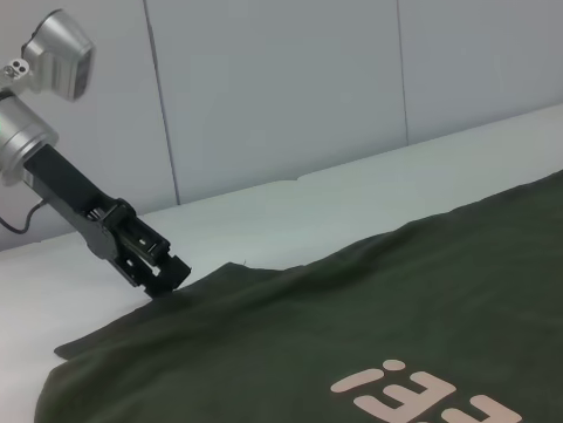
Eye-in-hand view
Prompt: Compute the norm of the vector from the wall panels at pixel (277, 35) to the lettering at pixel (453, 415). Reply in plain English.
Response: The distance separating the wall panels at pixel (277, 35) and the lettering at pixel (453, 415) is roughly 68.8cm.

Prompt: What's nearer the camera in this picture, the point at (437, 384) or the wall panels at pixel (277, 35)? Reply in plain English.
Response: In this photo, of the point at (437, 384) and the wall panels at pixel (277, 35), the one closer to the camera is the point at (437, 384).

Prompt: I wonder if the lettering at pixel (453, 415) is further away from the camera than the shirt at pixel (418, 315). Reply YES or NO.
Response: NO.

Prompt: i need the depth for the point at (314, 213)
Reply in plain English.
Response: From the lens, the point at (314, 213) is about 80.4cm away.

